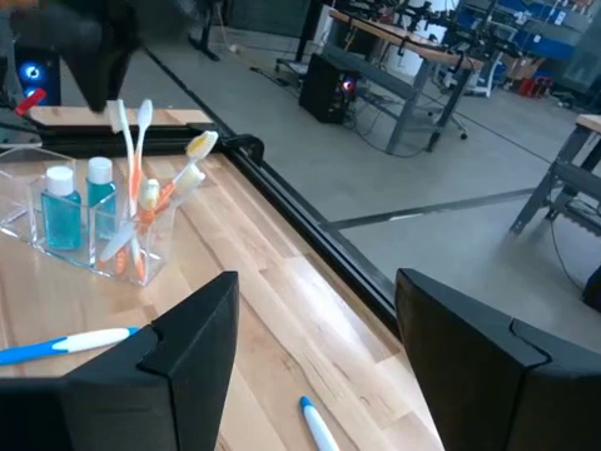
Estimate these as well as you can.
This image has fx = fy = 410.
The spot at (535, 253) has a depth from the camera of 266 cm.
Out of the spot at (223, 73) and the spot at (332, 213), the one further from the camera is the spot at (223, 73).
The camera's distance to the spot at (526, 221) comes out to 280 cm.
